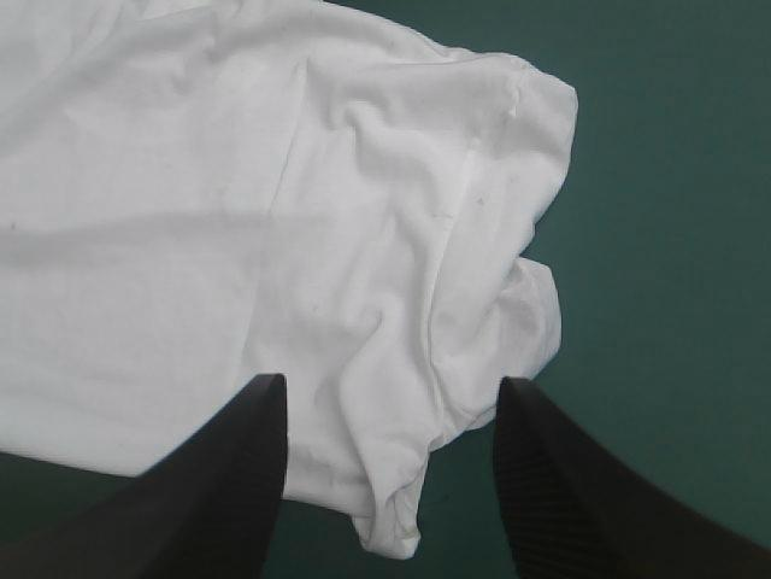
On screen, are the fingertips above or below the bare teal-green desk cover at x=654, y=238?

In the picture, the fingertips are below the bare teal-green desk cover at x=654, y=238.

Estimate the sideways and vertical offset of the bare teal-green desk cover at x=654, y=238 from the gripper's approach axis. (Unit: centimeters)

The alignment correction needed for the bare teal-green desk cover at x=654, y=238 in the tool frame is 15.5 centimeters to the right and 3.7 centimeters down.

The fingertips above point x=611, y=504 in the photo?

Yes.

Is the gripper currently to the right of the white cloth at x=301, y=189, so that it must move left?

Yes

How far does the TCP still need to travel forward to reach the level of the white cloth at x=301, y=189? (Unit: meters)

0.267 meters ahead.

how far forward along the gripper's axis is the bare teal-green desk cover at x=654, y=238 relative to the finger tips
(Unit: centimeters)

It's 22.7 centimeters.

